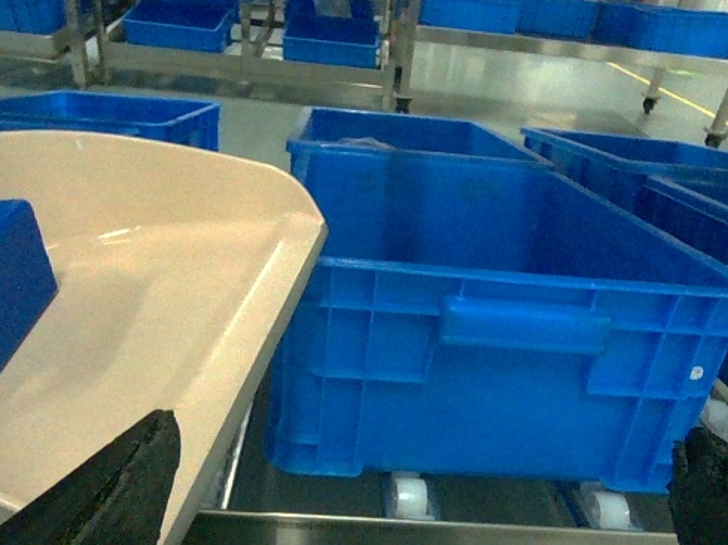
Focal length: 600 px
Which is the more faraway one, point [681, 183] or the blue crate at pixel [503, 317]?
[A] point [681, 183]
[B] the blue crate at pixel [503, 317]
[A] point [681, 183]
